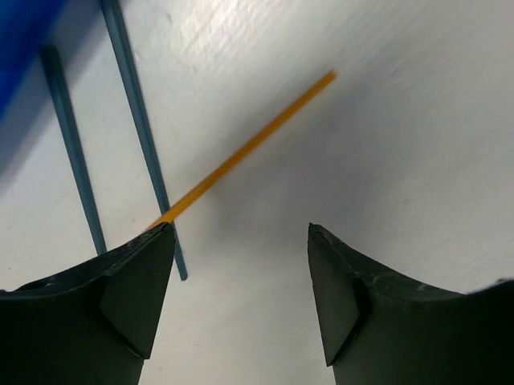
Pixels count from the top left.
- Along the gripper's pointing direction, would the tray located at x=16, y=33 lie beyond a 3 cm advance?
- Yep
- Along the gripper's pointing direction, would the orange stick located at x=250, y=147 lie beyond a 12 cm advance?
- Nope
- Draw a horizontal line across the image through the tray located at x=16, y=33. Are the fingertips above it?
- Nope
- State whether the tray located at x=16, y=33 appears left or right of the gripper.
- Left
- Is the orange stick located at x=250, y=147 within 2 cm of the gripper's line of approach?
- Yep
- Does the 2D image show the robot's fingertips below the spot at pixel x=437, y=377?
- Nope
